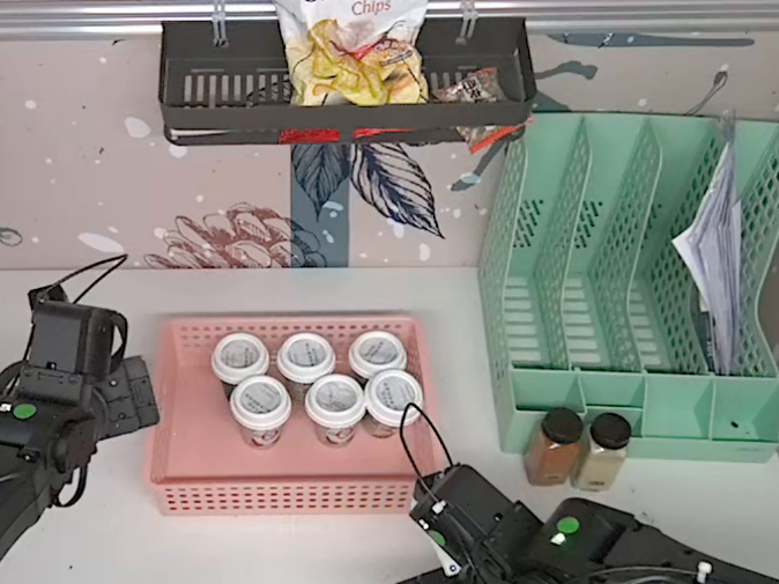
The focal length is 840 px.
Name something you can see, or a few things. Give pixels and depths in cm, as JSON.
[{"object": "green plastic file organizer", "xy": [591, 305], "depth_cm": 119.8}, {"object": "beige spice bottle", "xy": [599, 463], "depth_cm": 96.4}, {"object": "papers in organizer", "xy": [711, 241], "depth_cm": 90.8}, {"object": "red Chuba chips bag", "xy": [355, 28], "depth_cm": 85.9}, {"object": "orange spice bottle", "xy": [556, 457], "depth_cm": 95.9}]
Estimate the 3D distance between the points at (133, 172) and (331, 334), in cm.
35.0
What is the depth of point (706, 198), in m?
0.929
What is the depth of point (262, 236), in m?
1.239
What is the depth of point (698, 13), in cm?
94.4
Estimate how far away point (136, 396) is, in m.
0.792
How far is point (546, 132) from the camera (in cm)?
106.1
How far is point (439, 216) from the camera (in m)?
1.222
